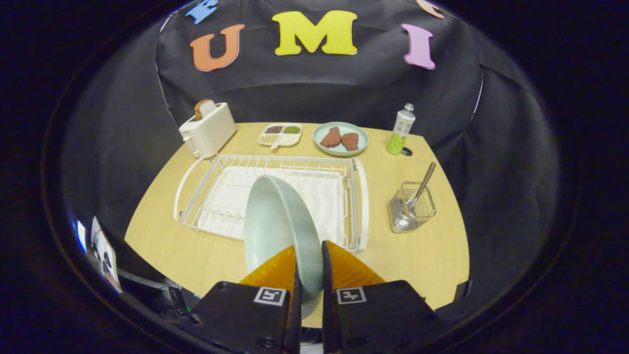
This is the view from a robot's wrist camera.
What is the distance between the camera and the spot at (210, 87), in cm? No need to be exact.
roughly 60 centimetres

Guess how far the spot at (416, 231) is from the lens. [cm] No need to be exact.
roughly 36 centimetres

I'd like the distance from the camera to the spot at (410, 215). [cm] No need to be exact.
roughly 31 centimetres

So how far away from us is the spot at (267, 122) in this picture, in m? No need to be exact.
roughly 0.79 metres

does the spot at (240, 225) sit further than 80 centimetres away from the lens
no

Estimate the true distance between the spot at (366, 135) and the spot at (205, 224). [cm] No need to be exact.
roughly 65 centimetres

